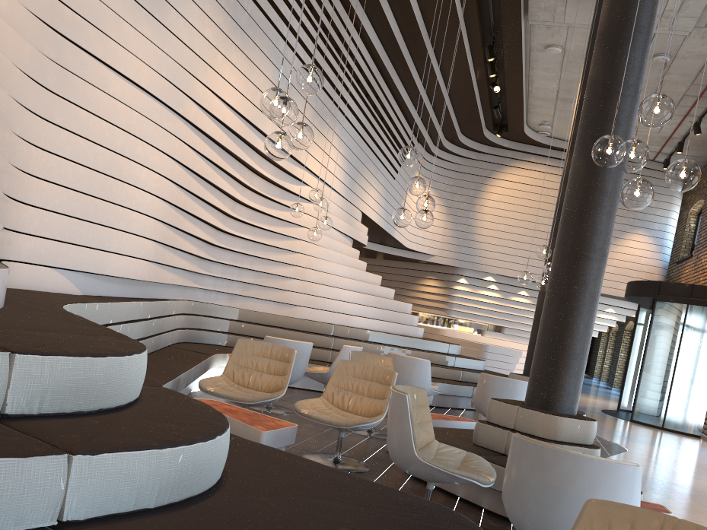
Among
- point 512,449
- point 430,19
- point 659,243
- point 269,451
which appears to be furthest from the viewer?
point 659,243

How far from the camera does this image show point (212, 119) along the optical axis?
6.46 meters

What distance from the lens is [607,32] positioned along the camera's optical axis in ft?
16.1

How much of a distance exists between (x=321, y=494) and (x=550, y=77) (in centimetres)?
1240

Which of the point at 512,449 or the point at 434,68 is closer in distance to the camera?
the point at 512,449

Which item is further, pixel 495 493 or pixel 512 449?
pixel 495 493

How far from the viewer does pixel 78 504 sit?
59.3 inches

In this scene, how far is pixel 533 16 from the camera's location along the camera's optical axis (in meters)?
10.6

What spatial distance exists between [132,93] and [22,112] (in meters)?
1.24

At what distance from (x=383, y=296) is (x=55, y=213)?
671cm

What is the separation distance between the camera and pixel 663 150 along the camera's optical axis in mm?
16043

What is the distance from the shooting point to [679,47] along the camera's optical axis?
10969 millimetres

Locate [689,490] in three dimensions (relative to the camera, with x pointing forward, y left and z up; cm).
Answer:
(650, -337, -224)

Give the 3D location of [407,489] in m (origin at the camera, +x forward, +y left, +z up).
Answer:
(4.57, -0.38, -1.57)

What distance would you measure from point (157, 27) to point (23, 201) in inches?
75.5

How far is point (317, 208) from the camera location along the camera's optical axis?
7593mm

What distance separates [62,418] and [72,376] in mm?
116

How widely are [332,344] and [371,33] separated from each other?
4.75m

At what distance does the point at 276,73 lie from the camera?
7580 millimetres

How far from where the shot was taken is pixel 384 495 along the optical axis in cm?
226

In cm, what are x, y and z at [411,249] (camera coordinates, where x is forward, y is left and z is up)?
(1679, -144, 37)

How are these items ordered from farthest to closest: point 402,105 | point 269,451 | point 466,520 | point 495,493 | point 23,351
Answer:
point 402,105 → point 495,493 → point 269,451 → point 466,520 → point 23,351

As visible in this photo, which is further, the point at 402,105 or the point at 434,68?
the point at 402,105
